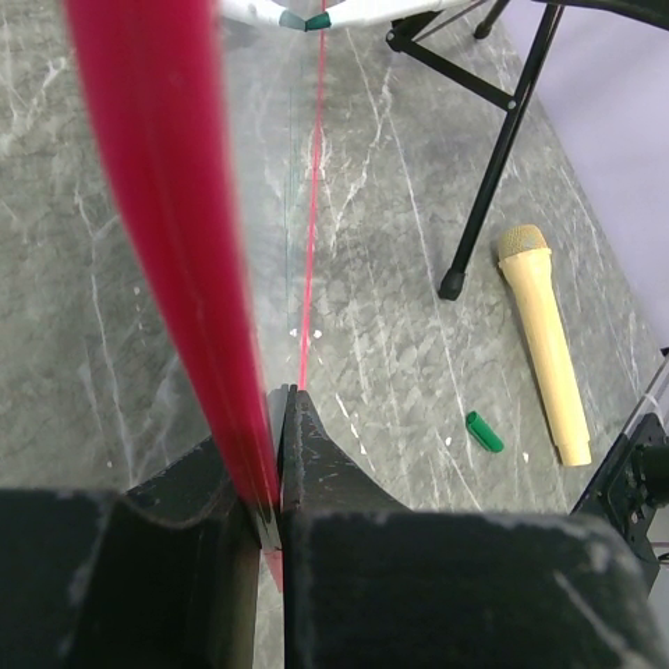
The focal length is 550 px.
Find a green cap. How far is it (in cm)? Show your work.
Pixel: (478, 428)
Opposite edges: (467, 414), (498, 452)
Apparent span = √((498 − 467)² + (452 − 414)²) = 49 px
Real span ≈ 4.2 cm
Distance = focal length × real span / apparent span = 550 × 4.2 / 49 = 47.1 cm
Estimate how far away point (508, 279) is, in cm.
53.8
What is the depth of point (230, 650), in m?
0.076
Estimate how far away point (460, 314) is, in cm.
48.6
